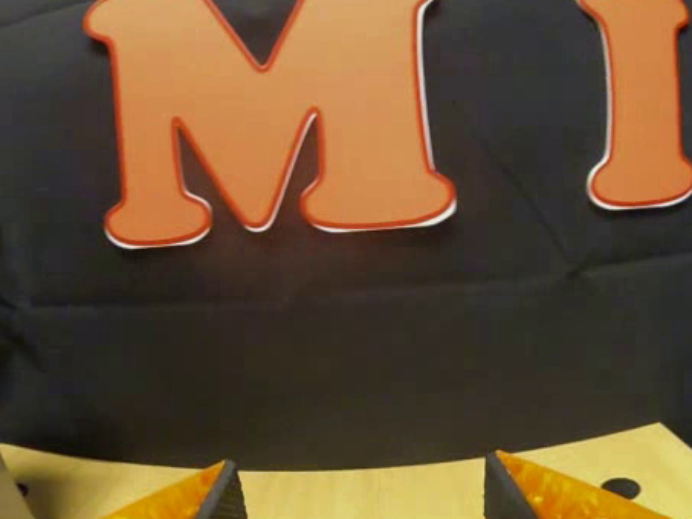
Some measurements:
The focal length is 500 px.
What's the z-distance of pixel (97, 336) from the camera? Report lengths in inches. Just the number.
21.8
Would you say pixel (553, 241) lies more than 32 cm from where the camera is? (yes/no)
Yes
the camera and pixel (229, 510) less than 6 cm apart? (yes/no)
No
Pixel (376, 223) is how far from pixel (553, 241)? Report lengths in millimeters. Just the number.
200
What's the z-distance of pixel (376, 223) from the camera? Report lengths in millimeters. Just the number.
503
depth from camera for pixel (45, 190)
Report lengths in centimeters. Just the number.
49.8
